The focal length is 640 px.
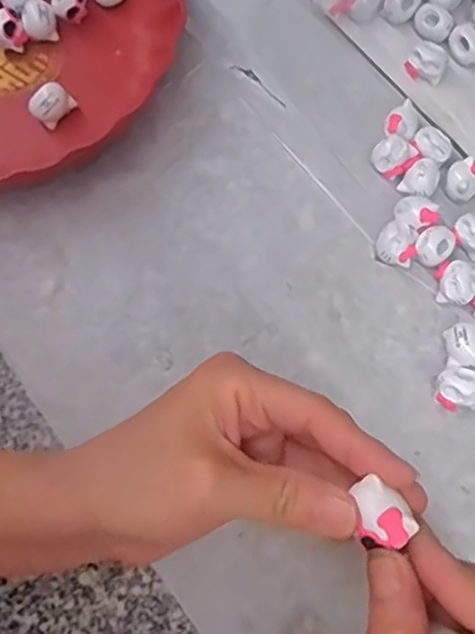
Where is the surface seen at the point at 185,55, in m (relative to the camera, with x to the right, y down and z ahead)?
(-0.035, -0.178, 0.430)

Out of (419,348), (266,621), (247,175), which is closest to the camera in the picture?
(266,621)

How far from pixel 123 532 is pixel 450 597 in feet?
0.369

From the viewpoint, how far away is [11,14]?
433 millimetres

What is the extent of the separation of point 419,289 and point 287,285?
79 mm

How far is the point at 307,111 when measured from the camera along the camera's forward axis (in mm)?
413

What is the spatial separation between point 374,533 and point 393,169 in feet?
0.790

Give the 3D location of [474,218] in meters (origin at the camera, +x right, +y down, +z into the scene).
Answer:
(0.141, -0.058, 0.367)

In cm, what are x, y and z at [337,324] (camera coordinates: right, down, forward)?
(5.9, 0.4, 37.4)

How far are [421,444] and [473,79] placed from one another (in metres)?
0.235

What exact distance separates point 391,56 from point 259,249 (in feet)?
0.524

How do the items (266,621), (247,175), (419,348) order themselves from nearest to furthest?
(266,621) → (419,348) → (247,175)

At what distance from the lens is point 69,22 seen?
440 millimetres

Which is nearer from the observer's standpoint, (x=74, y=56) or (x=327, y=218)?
(x=327, y=218)

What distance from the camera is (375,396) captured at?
35.9 centimetres

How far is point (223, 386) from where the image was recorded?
0.242 meters

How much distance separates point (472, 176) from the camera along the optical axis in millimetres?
378

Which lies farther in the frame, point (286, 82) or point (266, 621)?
point (286, 82)

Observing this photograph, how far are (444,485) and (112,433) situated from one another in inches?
7.39

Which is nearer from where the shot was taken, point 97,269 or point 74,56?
point 97,269

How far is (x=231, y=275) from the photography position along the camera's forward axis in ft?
1.253

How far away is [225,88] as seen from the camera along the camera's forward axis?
423 millimetres

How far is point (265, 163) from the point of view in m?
0.408
